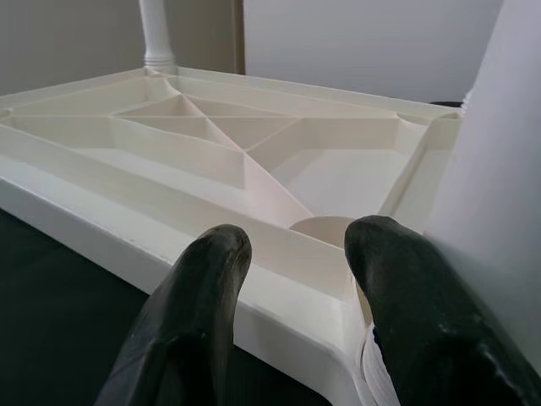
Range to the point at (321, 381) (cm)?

It's 11.3 centimeters away.

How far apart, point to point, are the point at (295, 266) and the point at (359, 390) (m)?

roughly 0.050 meters

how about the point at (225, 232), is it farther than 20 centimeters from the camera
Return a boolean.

false

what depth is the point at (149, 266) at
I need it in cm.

Roughly 14.5 centimeters.

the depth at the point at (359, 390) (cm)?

The camera is 9.4 centimeters from the point at (359, 390).

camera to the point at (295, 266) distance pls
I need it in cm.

Estimated at 13.4 centimeters.

